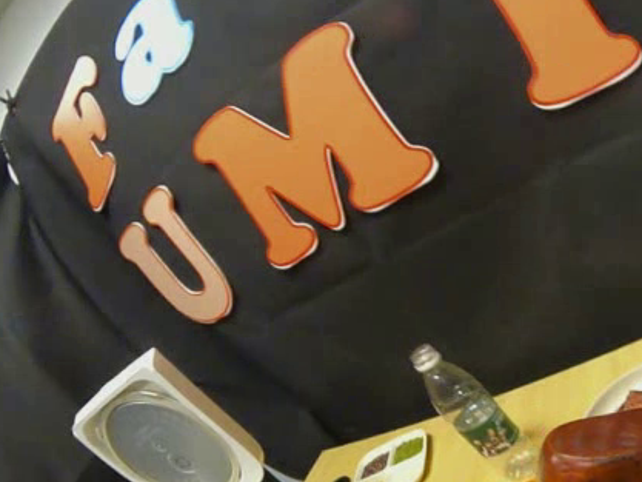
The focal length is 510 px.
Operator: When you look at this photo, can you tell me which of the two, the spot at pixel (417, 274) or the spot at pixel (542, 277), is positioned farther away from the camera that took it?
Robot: It would be the spot at pixel (417, 274).
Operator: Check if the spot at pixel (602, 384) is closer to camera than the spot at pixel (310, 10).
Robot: Yes
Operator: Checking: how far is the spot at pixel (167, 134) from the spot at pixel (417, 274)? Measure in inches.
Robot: Best guess: 22.6 in.
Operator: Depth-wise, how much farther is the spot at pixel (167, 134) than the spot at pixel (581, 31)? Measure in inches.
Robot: About 15.5 in further away.
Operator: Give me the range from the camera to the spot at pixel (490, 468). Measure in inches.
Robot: Depth: 23.2 in.
